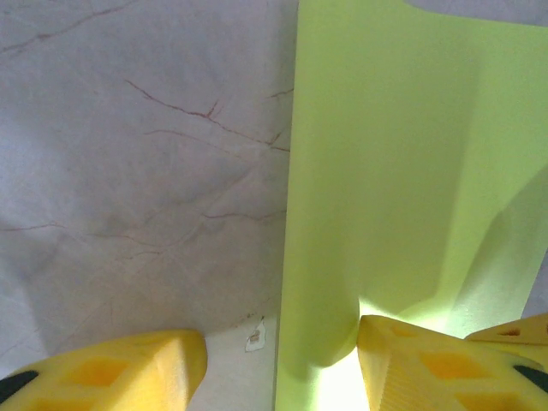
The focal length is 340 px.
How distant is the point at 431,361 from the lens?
2.76 inches

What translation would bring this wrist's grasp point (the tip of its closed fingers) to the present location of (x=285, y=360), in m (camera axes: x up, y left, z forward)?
(-0.009, -0.004, 0.003)

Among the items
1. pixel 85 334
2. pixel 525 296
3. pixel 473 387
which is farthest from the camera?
pixel 525 296

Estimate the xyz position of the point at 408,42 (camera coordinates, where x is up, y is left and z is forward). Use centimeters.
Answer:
(3.5, -3.0, 7.1)

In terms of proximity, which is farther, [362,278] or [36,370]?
[362,278]

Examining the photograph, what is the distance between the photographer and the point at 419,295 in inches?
3.92

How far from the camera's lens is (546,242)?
0.341 ft

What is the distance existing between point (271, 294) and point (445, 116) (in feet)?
0.20

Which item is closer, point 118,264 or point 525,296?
point 118,264

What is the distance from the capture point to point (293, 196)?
0.08 m

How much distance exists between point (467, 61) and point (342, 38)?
0.103 feet

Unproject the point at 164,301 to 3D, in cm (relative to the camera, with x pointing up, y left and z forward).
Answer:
(-2.3, 2.6, 8.2)

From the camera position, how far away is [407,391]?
0.06 m

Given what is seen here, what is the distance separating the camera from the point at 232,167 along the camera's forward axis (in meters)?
0.07

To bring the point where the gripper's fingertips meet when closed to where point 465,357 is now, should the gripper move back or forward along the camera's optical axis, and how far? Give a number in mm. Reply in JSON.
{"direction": "back", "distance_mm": 25}

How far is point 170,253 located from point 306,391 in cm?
6.1

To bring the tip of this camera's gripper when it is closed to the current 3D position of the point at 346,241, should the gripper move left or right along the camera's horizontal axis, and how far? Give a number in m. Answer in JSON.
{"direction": "right", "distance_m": 0.019}

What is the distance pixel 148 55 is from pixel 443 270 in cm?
9.5

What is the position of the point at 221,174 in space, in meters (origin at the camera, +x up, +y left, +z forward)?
(0.007, 0.010, 0.073)

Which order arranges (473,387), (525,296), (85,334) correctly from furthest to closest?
(525,296) → (85,334) → (473,387)

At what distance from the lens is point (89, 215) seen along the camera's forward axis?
71 millimetres

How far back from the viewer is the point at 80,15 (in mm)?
58

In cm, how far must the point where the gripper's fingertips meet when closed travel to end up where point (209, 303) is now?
2.1

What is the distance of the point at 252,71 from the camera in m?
0.07

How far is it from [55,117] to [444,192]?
9.1cm

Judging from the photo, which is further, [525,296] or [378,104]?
[525,296]

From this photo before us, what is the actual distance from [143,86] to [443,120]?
6.8 centimetres
